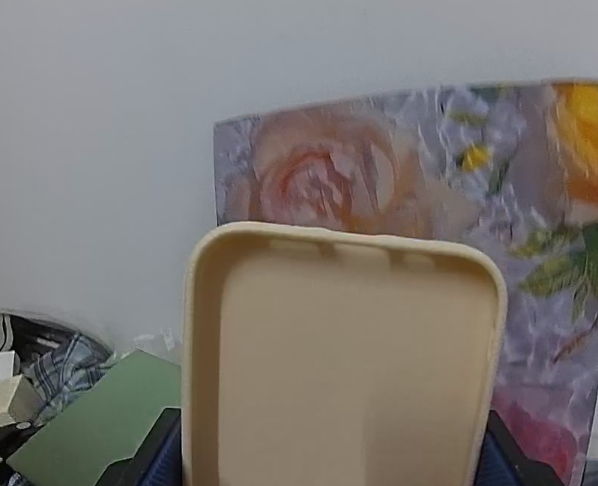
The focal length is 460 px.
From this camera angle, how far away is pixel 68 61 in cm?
44.3

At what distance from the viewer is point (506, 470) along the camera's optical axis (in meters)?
0.085

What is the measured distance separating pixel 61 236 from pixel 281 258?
516 mm

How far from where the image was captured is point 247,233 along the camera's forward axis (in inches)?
4.01

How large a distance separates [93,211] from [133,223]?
6.6cm

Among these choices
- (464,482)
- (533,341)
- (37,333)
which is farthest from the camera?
(37,333)

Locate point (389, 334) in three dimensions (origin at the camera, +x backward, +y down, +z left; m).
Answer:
(-0.101, 0.020, -0.020)

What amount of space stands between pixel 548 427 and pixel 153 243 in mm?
390

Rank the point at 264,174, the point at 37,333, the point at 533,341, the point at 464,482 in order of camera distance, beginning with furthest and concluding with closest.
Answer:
the point at 37,333 > the point at 264,174 > the point at 533,341 > the point at 464,482

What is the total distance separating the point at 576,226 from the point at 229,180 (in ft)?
0.851

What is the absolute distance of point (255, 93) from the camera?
358 mm

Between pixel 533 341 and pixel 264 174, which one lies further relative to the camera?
pixel 264 174

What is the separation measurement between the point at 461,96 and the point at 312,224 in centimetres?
13.8

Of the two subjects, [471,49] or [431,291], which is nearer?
[431,291]

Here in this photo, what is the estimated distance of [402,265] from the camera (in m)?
0.103

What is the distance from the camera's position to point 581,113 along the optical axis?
0.236 m

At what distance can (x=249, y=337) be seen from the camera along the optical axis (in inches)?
4.05

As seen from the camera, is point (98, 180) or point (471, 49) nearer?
point (471, 49)

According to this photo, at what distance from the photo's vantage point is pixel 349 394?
3.96 inches

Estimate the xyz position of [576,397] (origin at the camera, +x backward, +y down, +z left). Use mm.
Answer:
(-246, 95, -179)

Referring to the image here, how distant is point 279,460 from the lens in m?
0.100

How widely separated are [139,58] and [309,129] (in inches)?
7.81

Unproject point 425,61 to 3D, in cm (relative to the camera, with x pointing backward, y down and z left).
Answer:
(-29.4, -12.7, -8.5)
